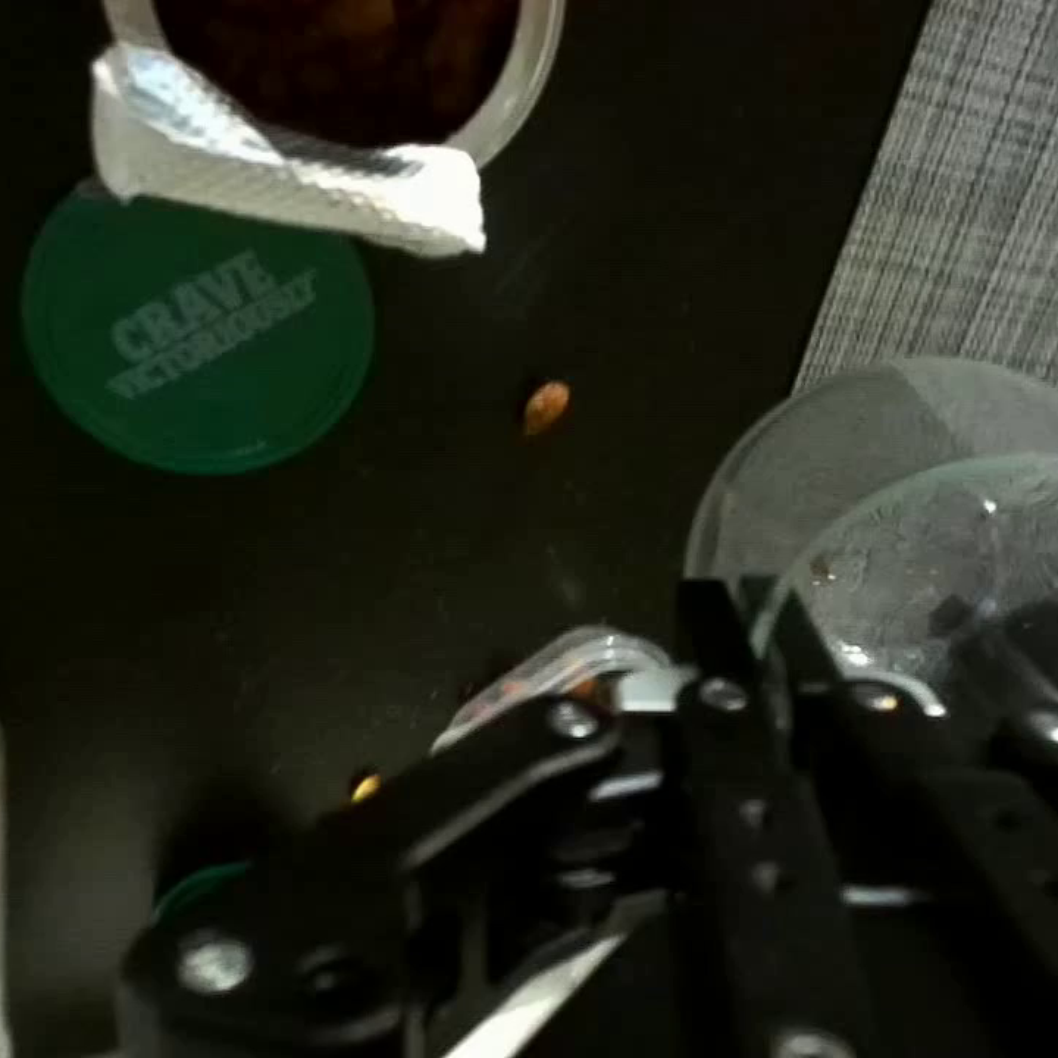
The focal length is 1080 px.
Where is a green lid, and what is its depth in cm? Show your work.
Pixel: (197, 310)
Edge pixels: (22, 308), (363, 374)
Apparent size = √((363 − 22)² + (374 − 308)²) = 347 px
Physical size ≈ 8.7 cm
Depth = focal length × physical size / apparent size = 1080 × 8.7 / 347 = 27.1 cm
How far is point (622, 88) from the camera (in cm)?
28.1
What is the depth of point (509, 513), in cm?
33.9
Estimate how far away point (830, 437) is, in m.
0.18
